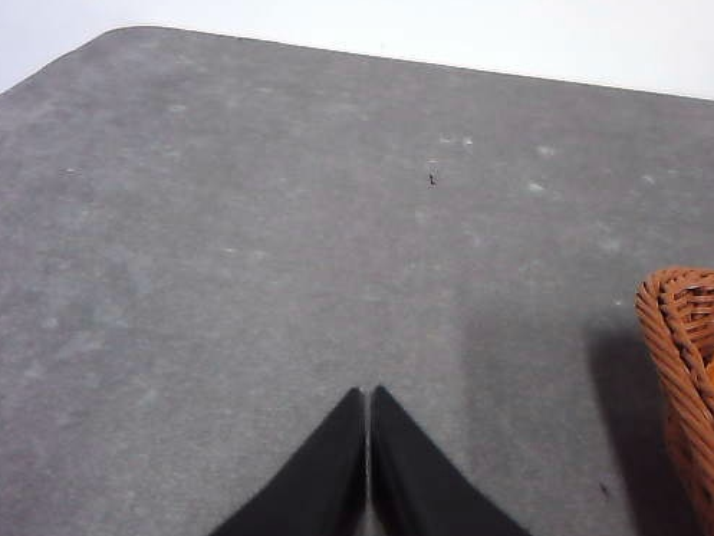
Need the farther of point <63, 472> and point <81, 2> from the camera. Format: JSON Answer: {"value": "point <81, 2>"}
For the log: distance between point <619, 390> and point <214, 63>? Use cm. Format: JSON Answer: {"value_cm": 50.0}
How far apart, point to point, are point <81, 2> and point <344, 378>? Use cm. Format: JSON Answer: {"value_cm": 61.8}
